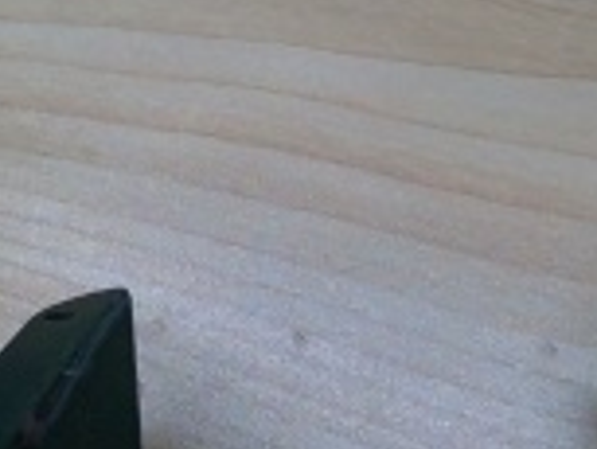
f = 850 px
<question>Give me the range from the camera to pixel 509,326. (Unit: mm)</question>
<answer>Pixel 509,326 sits about 113 millimeters away.</answer>
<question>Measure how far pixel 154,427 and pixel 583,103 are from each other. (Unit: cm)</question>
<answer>They're about 8 centimeters apart.</answer>
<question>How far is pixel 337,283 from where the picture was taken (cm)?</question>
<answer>About 12 centimeters from the camera.</answer>
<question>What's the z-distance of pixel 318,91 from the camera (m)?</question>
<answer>About 0.14 meters from the camera.</answer>
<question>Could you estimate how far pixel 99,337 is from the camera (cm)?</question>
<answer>About 8 centimeters.</answer>
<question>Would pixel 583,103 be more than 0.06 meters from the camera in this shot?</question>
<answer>yes</answer>
